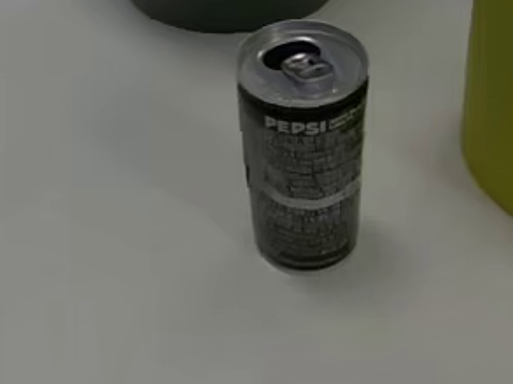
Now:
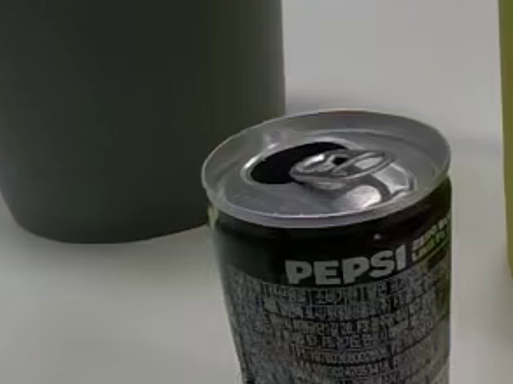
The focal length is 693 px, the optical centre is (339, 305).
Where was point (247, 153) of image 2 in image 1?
[262, 44]
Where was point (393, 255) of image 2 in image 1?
[318, 125]
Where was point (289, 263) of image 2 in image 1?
[266, 117]
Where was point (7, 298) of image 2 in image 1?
[116, 61]
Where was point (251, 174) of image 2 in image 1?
[262, 58]
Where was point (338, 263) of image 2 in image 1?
[289, 124]
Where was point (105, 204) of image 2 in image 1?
[192, 2]
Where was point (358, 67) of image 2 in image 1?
out of view
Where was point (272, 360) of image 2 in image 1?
[257, 160]
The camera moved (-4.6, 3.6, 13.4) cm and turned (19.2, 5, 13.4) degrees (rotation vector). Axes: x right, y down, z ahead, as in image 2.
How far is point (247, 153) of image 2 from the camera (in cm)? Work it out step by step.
In image 1: (262, 44)
Lens distortion: small
Without the rotation = (262, 44) rotated by (-19.2, -5, -13.4) degrees = (177, 314)
Parallax in y = 314 - 153 = 161 px
Pixels from centre = 314 - 305 = 9 px
Depth = (focal length * move down - pixels from centre * move ahead) / parallax = (693 * 3.6 - 9 * 13.4) / 161 = (2494.8 - 120.6) / 161 = 2374.2 / 161 = 14.7 cm
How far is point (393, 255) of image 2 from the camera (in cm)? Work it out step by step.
In image 1: (318, 125)
Lens distortion: small
Without the rotation = (318, 125) rotated by (-19.2, -5, -13.4) degrees = (245, 375)
Parallax in x = 245 - 393 = -148 px
Pixels from centre = 245 - 339 = -94 px
Depth = (focal length * move right - pixels from centre * move ahead) / parallax = (693 * (-4.6) - (-94) * 13.4) / (-148) = (-3187.8 - (-1259.6)) / (-148) = -1928.2 / (-148) = 13.0 cm
